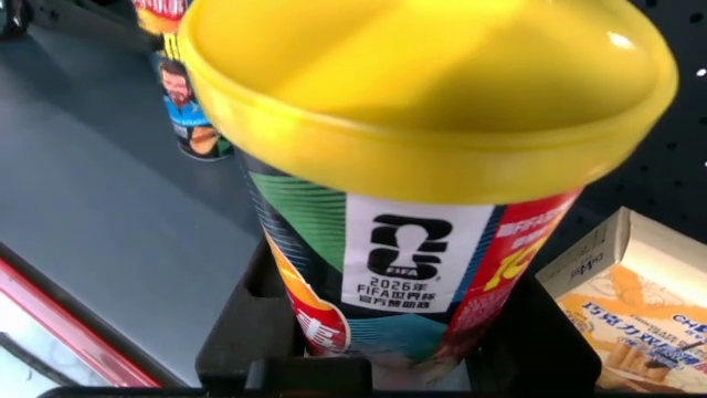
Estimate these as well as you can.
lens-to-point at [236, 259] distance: 29.8 centimetres
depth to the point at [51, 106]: 38.1 centimetres
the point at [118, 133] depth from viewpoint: 36.8 centimetres
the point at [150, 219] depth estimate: 31.0 centimetres
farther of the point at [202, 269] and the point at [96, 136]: The point at [96, 136]
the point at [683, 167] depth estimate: 24.5 centimetres
